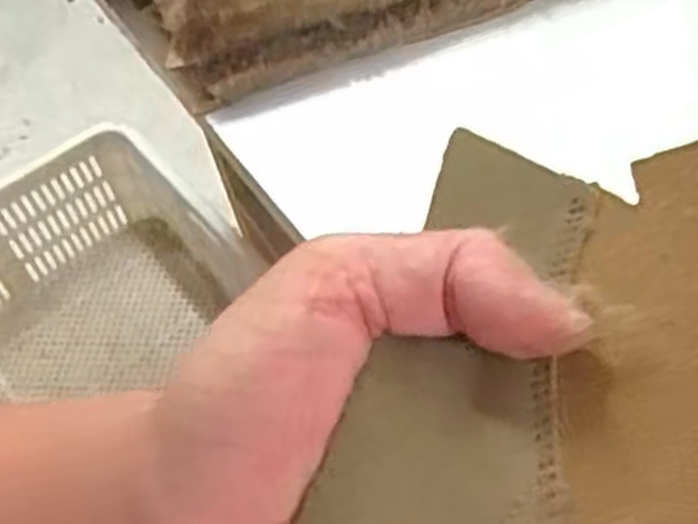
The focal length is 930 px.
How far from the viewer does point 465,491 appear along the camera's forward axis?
17.7 cm

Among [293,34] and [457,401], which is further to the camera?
[293,34]

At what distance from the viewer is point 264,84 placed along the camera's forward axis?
456 millimetres

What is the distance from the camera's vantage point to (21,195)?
1202 mm

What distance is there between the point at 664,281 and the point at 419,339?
0.051m

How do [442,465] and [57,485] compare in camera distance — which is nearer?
[442,465]

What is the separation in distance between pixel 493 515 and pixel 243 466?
0.048 metres

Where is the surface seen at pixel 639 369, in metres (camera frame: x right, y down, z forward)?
(0.057, 0.021, 0.179)

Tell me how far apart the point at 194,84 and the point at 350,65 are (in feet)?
0.253

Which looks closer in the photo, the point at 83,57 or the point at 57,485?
the point at 57,485

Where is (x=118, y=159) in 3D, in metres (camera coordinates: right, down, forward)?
(-0.303, -0.138, 1.255)

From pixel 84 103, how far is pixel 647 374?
57.22 inches

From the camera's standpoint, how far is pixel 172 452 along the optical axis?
0.620ft

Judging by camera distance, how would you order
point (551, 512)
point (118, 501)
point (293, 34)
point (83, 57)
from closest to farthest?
point (551, 512)
point (118, 501)
point (293, 34)
point (83, 57)

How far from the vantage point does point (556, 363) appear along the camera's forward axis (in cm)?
18.4

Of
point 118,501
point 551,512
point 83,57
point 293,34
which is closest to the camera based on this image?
point 551,512

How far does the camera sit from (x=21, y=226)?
123.8cm

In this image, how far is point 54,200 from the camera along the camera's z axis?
1.249 metres

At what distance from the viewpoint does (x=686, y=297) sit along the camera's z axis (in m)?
0.181

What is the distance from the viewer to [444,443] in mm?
183

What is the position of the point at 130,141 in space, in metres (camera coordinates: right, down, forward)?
(-0.287, -0.162, 1.249)

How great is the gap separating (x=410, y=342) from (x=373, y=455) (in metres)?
0.024

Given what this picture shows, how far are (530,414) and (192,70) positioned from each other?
1.050 feet
